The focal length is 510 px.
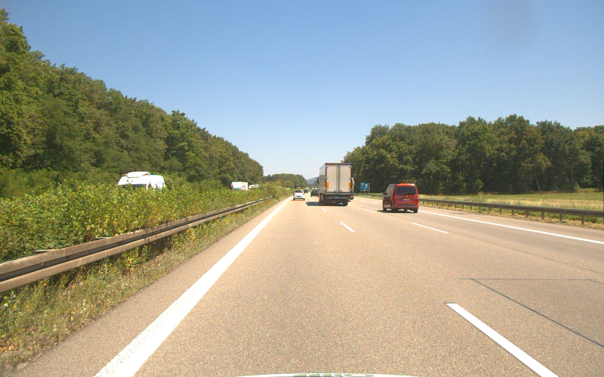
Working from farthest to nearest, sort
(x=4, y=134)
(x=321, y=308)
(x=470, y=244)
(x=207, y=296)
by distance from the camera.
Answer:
(x=4, y=134)
(x=470, y=244)
(x=207, y=296)
(x=321, y=308)

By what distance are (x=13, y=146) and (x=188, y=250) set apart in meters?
47.2

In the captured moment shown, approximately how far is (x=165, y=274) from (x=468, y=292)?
5224 mm

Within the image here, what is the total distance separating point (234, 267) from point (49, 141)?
60196mm

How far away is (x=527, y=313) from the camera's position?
6398mm

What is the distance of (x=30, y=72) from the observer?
65.7 m

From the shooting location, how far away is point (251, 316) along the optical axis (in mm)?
6134

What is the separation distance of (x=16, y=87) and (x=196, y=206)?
173ft

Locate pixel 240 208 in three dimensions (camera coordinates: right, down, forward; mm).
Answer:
(-3517, 1168, 27061)

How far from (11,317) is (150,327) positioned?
1.35 metres

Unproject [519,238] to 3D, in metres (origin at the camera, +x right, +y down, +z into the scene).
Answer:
(6.77, 1.61, 16.18)

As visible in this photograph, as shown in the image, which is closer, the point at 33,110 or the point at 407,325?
the point at 407,325

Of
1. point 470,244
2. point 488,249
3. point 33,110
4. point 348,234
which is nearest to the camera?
point 488,249

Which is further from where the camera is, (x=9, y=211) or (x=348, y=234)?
(x=348, y=234)

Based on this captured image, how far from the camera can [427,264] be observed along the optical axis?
10.6 metres

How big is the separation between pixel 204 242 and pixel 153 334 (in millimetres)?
8775

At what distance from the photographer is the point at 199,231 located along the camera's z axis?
1488cm

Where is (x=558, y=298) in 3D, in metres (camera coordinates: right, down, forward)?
(3.60, 1.55, 7.26)

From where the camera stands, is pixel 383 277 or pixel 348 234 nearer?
pixel 383 277

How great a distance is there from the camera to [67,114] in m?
63.3

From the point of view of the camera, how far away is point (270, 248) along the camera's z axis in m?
12.9

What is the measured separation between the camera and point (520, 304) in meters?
6.83

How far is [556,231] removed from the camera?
1900 centimetres
